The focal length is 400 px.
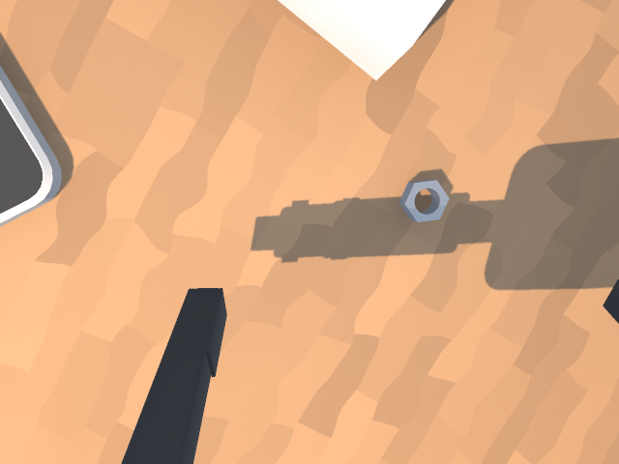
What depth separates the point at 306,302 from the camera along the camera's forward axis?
13.7 cm

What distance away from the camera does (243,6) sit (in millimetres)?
123

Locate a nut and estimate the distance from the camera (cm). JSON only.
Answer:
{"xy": [435, 202], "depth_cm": 13.2}

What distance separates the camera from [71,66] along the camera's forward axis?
0.398ft

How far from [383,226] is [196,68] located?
79 mm

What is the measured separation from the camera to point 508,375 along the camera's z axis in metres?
0.147

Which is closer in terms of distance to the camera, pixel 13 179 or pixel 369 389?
pixel 13 179

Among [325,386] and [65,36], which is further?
[325,386]

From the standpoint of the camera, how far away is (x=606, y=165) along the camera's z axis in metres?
0.139

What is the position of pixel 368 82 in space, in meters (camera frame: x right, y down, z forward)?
(0.019, -0.048, 0.129)

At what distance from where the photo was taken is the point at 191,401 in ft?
0.254

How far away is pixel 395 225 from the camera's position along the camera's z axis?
0.446 ft

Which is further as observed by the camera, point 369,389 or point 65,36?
point 369,389

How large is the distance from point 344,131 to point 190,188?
53 millimetres

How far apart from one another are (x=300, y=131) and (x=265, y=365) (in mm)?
81

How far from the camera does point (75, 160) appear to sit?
0.411 feet

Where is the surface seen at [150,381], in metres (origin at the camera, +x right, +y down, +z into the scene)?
(-0.055, 0.051, 0.137)

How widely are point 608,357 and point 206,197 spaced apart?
158mm
